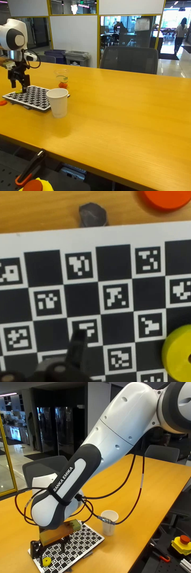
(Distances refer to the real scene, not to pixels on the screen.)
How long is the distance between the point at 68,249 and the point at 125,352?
72 mm

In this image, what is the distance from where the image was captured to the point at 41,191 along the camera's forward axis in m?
0.182

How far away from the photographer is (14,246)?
0.165m

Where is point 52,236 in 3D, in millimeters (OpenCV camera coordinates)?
(-24, -27, 165)

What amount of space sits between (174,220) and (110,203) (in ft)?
0.139

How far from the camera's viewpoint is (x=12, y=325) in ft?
0.569

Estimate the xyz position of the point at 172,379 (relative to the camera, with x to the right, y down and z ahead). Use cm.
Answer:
(5.0, 6.1, 18.5)

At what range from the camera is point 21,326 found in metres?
0.174

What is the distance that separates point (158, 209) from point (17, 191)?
86 mm

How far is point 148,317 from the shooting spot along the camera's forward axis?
0.578ft

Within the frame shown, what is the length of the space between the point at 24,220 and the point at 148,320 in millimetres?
98

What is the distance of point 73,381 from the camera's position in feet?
0.347

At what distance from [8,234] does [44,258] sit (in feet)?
0.075

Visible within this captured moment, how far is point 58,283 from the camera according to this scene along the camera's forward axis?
170 millimetres

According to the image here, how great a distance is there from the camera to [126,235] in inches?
6.54

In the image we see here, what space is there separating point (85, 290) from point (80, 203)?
0.180 feet

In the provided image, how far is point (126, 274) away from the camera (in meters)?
0.170

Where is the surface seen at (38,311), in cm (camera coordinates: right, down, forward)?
(-3.3, 1.5, 17.2)
